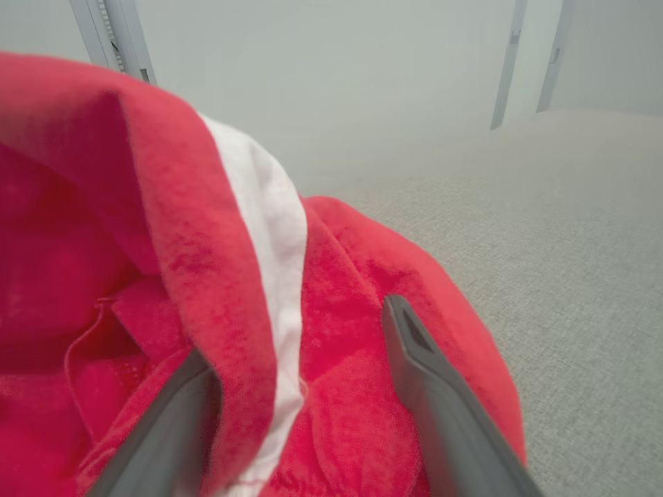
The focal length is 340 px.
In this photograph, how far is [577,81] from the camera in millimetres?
933

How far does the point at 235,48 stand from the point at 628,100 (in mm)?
887

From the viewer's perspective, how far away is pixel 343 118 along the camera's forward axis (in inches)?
28.34

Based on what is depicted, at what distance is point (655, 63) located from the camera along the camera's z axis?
79.3 cm

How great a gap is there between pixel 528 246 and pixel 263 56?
507mm

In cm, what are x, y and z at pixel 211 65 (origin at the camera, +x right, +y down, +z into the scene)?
(-18.0, -27.4, 51.5)

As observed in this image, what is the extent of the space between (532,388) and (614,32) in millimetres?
1098

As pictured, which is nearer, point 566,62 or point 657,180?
point 657,180

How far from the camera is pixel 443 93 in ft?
2.907

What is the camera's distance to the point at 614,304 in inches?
7.57

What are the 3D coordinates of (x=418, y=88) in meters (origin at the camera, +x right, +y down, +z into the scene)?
(0.200, -0.368, 0.824)

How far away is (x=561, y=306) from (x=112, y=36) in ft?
1.813

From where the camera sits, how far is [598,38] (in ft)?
2.934

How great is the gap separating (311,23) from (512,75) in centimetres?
70.2

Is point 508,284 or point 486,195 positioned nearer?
point 508,284

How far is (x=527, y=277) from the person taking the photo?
216mm

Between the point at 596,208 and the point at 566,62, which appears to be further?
the point at 566,62

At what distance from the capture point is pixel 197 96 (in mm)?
520

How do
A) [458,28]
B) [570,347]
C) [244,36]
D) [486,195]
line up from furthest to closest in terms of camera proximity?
[458,28] > [244,36] > [486,195] > [570,347]

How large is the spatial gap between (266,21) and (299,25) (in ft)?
0.207

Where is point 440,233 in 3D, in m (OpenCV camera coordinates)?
(0.083, -0.011, 0.265)

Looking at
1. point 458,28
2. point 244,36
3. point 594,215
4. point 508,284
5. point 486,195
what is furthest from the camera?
point 458,28

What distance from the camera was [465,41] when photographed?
33.67 inches
